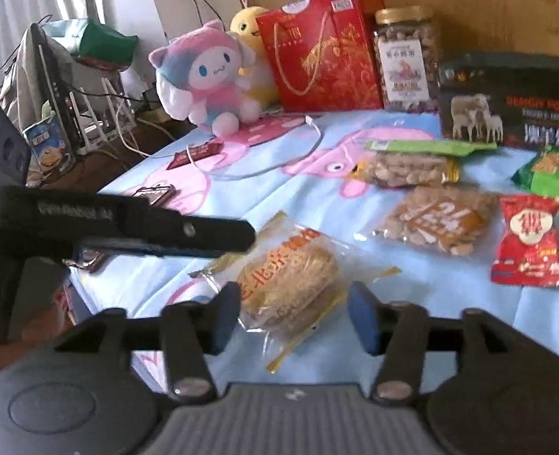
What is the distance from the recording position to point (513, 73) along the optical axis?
233 millimetres

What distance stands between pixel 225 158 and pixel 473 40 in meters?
0.438

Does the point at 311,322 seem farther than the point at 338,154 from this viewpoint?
No

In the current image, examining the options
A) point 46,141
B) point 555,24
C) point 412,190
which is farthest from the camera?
point 46,141

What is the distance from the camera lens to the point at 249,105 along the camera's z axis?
1.937ft

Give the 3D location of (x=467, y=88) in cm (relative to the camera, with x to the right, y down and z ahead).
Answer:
(18.4, -13.4, 27.9)

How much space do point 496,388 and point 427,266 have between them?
15.3 cm

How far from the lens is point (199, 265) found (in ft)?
0.897

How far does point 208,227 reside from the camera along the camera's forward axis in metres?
0.159

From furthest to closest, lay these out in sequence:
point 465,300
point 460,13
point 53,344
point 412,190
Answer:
point 460,13, point 412,190, point 465,300, point 53,344

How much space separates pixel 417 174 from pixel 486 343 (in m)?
0.210

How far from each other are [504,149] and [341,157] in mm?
173

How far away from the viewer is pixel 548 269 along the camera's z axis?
144 mm

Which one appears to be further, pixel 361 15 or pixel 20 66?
pixel 20 66

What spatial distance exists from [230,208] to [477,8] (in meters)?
0.482

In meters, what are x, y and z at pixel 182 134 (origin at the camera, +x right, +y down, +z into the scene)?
(-0.239, -0.224, 0.794)

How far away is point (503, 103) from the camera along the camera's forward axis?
0.256 m

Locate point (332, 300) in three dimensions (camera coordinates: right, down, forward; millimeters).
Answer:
(29, 41, 186)

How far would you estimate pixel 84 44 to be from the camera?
2.224 feet

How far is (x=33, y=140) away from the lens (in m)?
0.604

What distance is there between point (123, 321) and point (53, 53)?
35.66 inches

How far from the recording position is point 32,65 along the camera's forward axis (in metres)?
0.618

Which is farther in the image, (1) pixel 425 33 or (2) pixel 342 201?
(1) pixel 425 33
